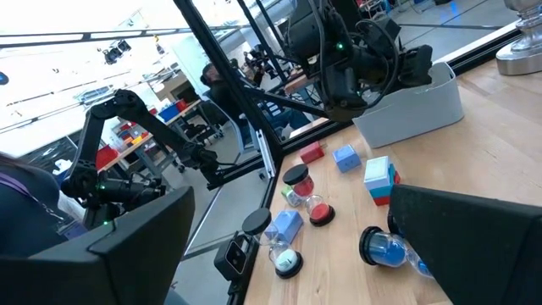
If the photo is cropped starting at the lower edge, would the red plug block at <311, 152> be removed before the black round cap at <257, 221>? No
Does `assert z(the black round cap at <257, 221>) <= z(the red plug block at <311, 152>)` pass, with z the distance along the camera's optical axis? Yes
